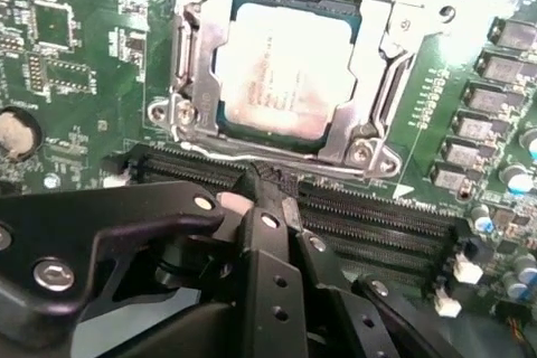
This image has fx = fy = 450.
width of the chip at (283, 88) in scene - 4.9cm
the chip at (283, 88) depth from viewpoint - 15.8cm
